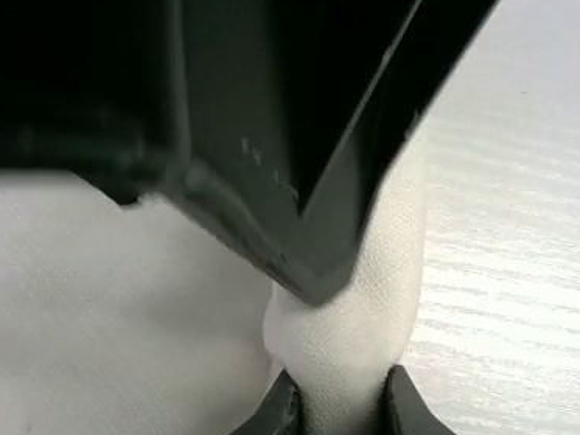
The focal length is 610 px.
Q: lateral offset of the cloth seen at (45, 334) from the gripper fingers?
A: Left by 78 millimeters
